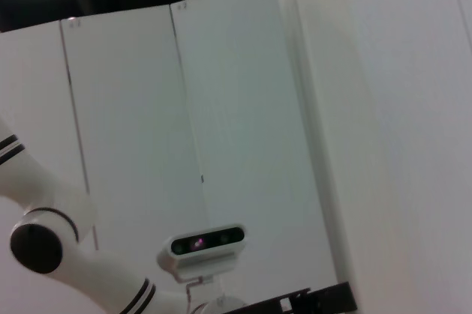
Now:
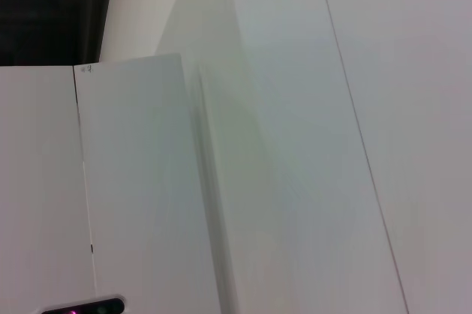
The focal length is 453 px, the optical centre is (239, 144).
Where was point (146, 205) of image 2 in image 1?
[248, 138]
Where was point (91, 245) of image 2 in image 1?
[202, 175]
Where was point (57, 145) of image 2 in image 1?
[162, 84]
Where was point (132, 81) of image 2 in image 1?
[226, 13]
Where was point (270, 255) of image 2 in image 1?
[374, 187]
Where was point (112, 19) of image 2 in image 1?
out of view
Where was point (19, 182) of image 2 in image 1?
[133, 121]
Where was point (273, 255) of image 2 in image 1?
[377, 186]
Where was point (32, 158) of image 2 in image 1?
[142, 98]
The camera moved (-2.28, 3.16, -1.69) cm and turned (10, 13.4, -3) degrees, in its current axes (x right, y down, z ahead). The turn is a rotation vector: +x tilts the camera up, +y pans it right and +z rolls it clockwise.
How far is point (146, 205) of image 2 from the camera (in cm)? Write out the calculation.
Match in image 1: (248, 138)
Lens distortion: small
With the camera's turn undone = (248, 138) rotated by (-10, -13.4, 3) degrees = (138, 216)
Parallax in y = 216 - 205 = 11 px
Pixels from centre = 216 - 144 = 72 px
Depth = (focal length * move down - pixels from centre * move ahead) / parallax = (453 * 3.16 - 72 * (-1.69)) / 11 = (1431.48 - (-121.68)) / 11 = 1553.16 / 11 = 141.2 cm
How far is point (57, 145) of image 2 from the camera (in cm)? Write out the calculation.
Match in image 1: (162, 84)
Lens distortion: small
With the camera's turn undone = (162, 84) rotated by (-10, -13.4, 3) degrees = (49, 155)
Parallax in y = 155 - 145 = 10 px
Pixels from centre = 155 - 144 = 11 px
Depth = (focal length * move down - pixels from centre * move ahead) / parallax = (453 * 3.16 - 11 * (-1.69)) / 10 = (1431.48 - (-18.59)) / 10 = 1450.07 / 10 = 145.0 cm
